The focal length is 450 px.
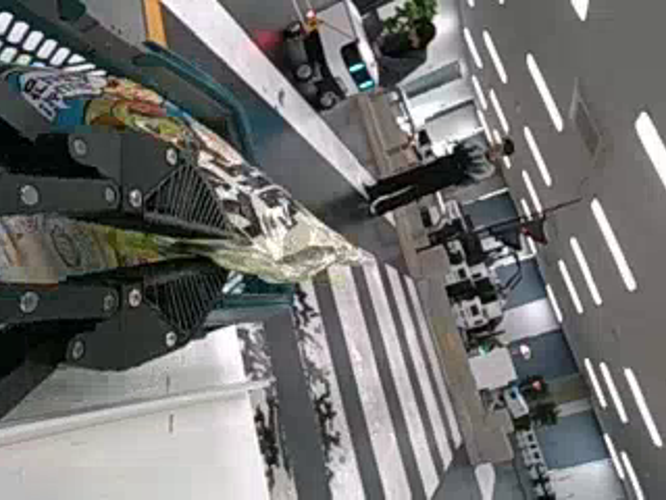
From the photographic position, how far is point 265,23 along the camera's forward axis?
3918 mm

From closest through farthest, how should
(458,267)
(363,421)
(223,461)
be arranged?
(223,461) → (363,421) → (458,267)

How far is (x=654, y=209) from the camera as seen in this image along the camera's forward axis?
4024 millimetres

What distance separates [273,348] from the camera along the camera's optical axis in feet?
7.213

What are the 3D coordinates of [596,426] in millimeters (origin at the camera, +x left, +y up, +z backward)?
(-7368, -4937, -12057)

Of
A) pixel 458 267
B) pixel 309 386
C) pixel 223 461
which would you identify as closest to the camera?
pixel 223 461

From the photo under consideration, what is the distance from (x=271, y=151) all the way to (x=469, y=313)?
6757 millimetres

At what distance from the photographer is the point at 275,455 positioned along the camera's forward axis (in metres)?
1.910

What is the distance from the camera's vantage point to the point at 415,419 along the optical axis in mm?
4033

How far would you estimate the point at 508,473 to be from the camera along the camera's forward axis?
9.502 meters

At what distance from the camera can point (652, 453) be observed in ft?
23.846

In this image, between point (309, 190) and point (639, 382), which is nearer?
point (309, 190)

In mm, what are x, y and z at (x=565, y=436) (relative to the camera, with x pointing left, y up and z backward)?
(-6579, -5296, -12290)

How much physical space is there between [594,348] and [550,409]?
3.890m

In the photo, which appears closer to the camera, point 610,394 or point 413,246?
point 413,246

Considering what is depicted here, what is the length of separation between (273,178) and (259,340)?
1201mm

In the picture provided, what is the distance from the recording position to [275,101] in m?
3.471

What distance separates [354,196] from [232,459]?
4399mm

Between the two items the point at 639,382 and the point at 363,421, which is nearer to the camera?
the point at 363,421

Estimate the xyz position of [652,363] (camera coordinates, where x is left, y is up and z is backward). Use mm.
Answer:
(-4299, -1532, -5734)

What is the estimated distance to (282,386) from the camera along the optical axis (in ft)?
7.041

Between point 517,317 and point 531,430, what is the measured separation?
3249mm

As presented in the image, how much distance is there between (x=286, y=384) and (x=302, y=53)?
3216 mm
